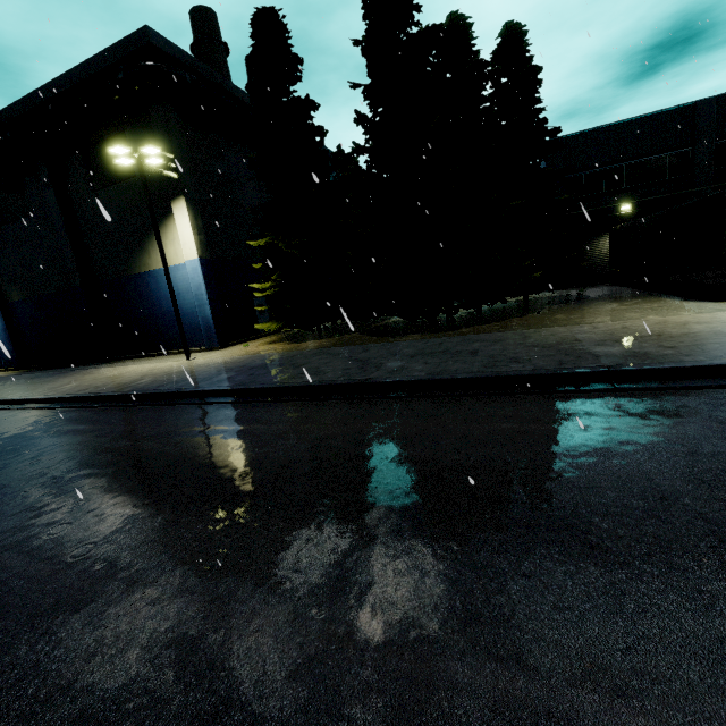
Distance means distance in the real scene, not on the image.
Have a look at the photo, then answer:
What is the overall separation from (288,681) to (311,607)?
1.77ft

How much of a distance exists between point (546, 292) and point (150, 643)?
2871 cm

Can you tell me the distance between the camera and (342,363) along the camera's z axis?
35.6 feet

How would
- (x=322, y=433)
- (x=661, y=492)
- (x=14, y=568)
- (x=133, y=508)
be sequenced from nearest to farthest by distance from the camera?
(x=661, y=492) → (x=14, y=568) → (x=133, y=508) → (x=322, y=433)

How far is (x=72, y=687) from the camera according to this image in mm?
2482

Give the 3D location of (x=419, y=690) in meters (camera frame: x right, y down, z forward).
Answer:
(0.33, 1.93, 2.14)

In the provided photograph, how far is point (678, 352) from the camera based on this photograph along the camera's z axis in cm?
693

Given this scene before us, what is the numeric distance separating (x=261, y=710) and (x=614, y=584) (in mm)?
2512

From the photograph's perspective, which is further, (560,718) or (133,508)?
(133,508)

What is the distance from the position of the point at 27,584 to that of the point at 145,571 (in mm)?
1222

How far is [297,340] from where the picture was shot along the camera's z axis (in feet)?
64.4

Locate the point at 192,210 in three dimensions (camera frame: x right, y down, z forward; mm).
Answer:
(-9384, -8387, 19953)

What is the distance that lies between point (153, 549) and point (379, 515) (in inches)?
95.2

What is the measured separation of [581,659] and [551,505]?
5.10ft

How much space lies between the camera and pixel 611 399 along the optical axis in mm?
5875

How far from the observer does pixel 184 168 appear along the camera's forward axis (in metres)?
19.6

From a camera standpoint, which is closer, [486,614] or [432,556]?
[486,614]

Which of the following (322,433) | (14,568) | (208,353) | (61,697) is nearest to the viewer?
(61,697)

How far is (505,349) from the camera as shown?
9.34 meters

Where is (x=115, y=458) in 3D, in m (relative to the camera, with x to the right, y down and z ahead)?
(-4.54, 1.76, 6.65)

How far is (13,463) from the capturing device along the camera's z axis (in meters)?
7.27

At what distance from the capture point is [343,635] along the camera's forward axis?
2.56 meters

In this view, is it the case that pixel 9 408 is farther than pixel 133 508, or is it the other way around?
pixel 9 408
